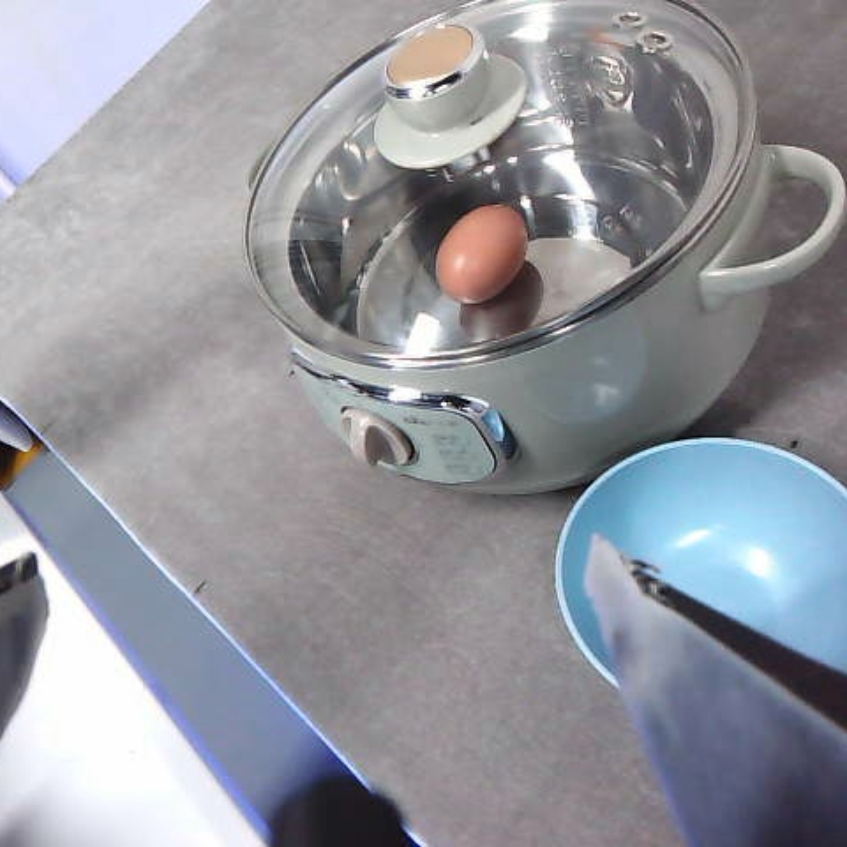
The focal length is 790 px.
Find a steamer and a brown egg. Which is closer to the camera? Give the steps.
Steamer: pixel (630, 397), depth ≈ 34.4 cm
Brown egg: pixel (480, 253), depth ≈ 41.5 cm
Depths: 34.4 < 41.5
Closer: steamer
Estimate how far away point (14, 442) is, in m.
1.76
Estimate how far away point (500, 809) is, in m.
0.35
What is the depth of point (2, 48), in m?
1.33
